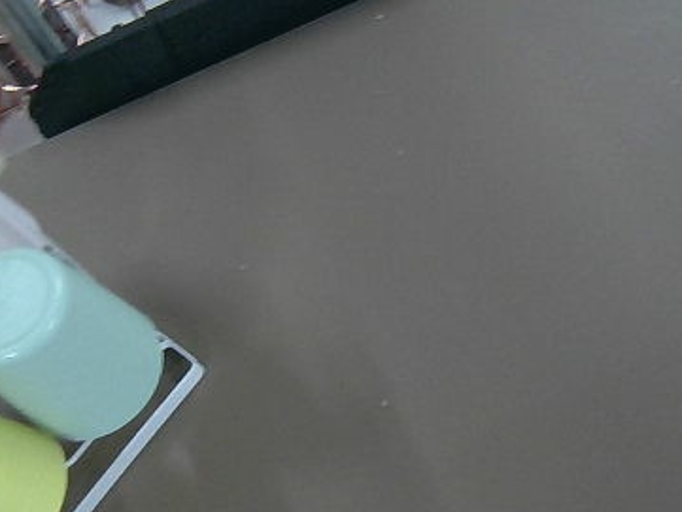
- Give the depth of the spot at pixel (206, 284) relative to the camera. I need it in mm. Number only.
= 556
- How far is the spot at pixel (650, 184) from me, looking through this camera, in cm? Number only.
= 52.8
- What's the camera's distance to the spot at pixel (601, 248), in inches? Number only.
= 20.3
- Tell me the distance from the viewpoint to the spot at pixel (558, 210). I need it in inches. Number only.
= 20.9
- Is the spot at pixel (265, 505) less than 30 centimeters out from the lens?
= no
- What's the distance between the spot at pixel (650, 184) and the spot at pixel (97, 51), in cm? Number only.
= 36.8
